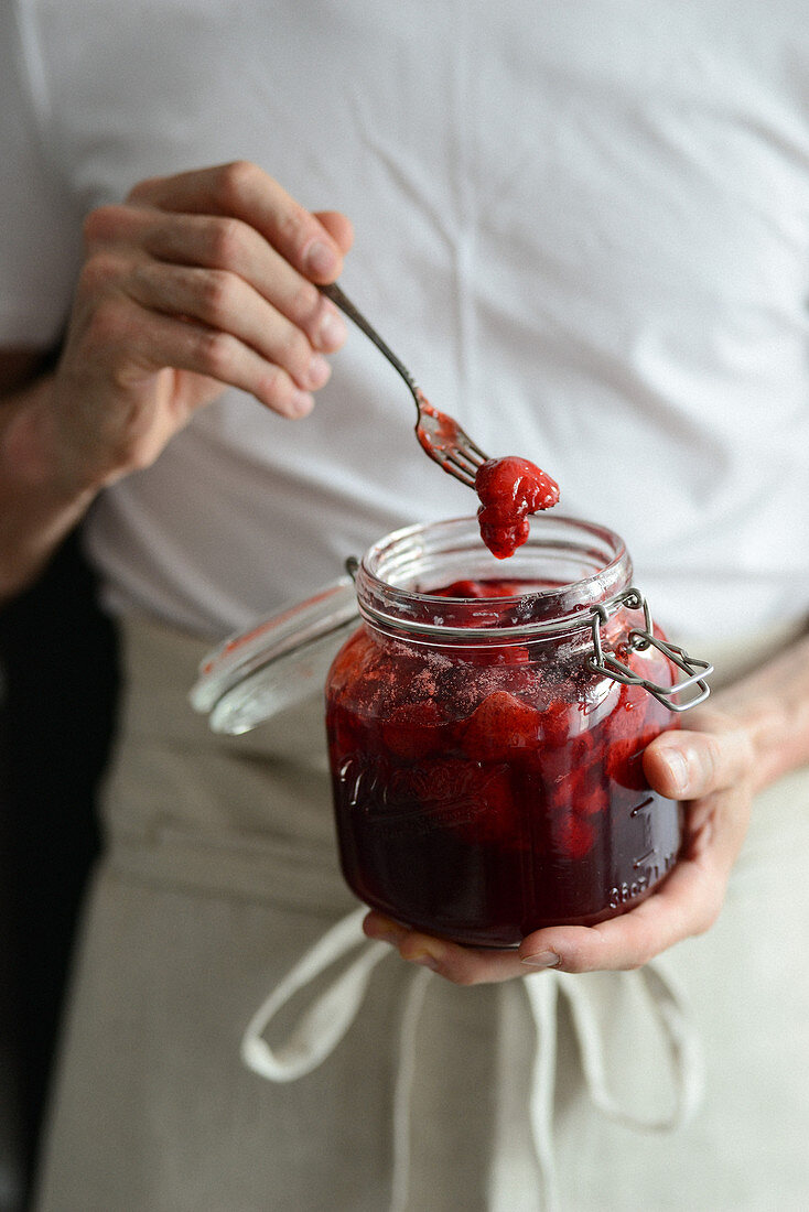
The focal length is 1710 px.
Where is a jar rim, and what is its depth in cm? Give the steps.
Position in the image: (461, 552)
Endpoints: (357, 588), (630, 571)
Apparent size = √((630 − 357)² + (588 − 571)²) = 274 px
Actual size ≈ 9.0 cm
Depth = focal length × actual size ÷ apparent size = 1710 × 9.0 ÷ 274 = 56.2 cm
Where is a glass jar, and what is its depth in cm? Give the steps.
Position in the image: (492, 728)
Endpoints: (408, 529), (575, 921)
Apparent size = √((575 − 408)² + (921 − 529)²) = 426 px
Actual size ≈ 12.9 cm
Depth = focal length × actual size ÷ apparent size = 1710 × 12.9 ÷ 426 = 51.8 cm
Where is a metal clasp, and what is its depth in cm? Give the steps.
Position in the image: (639, 646)
Endpoints: (591, 607), (702, 702)
Apparent size = √((702 − 591)² + (702 − 607)²) = 146 px
Actual size ≈ 4.3 cm
Depth = focal length × actual size ÷ apparent size = 1710 × 4.3 ÷ 146 = 50.4 cm
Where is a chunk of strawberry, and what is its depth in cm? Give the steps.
Position in the image: (510, 500)
Endpoints: (495, 555), (524, 458)
Apparent size = √((524 − 495)² + (555 − 458)²) = 101 px
Actual size ≈ 3.1 cm
Depth = focal length × actual size ÷ apparent size = 1710 × 3.1 ÷ 101 = 52.5 cm
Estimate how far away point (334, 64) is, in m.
0.66
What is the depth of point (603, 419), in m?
0.70
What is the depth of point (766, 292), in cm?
69.0
